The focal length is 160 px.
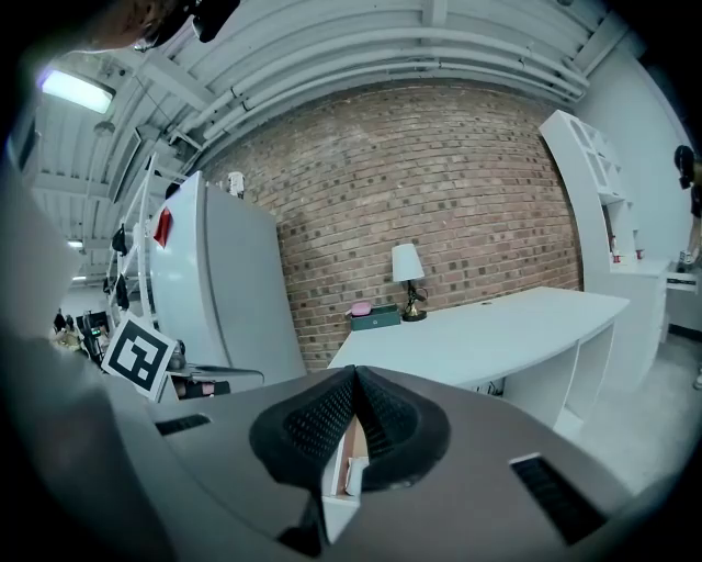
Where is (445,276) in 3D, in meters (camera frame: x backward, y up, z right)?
(-0.931, 0.038, 0.551)

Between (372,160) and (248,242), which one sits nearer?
(248,242)

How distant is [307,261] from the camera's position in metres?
1.07

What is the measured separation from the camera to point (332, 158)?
1.01 metres

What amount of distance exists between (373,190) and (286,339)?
3.525 feet

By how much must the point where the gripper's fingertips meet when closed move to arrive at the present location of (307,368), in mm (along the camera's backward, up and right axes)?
(-1009, -577, -338)

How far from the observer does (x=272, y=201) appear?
3.630 ft

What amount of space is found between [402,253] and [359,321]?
1.385ft

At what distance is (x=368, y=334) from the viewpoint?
794 millimetres

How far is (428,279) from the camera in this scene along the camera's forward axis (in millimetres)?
950

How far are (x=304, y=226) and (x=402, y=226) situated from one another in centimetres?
63.8

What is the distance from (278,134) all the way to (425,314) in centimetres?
181.9

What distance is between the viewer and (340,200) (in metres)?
1.02

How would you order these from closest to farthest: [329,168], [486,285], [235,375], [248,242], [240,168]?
[235,375] < [248,242] < [486,285] < [329,168] < [240,168]

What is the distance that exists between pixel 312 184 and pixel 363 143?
47.7 cm

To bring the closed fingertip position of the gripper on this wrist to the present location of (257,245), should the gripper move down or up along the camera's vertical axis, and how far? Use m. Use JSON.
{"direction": "up", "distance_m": 0.253}

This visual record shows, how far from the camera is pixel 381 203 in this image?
3.202 feet

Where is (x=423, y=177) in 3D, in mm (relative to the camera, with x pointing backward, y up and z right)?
(-922, 678, 446)

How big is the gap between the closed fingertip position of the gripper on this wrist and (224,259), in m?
0.74

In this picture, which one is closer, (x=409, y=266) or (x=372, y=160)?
(x=409, y=266)

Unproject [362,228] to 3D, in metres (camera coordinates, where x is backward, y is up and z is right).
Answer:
(-1.001, 0.332, 0.048)

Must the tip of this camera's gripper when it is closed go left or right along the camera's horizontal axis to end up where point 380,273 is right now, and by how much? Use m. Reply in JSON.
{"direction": "right", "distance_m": 0.160}

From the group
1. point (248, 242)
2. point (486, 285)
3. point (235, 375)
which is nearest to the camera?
point (235, 375)

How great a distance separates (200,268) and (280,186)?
0.92 metres

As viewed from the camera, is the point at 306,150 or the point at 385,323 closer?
the point at 385,323

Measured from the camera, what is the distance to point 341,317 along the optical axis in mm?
1049

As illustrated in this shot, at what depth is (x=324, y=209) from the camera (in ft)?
3.41
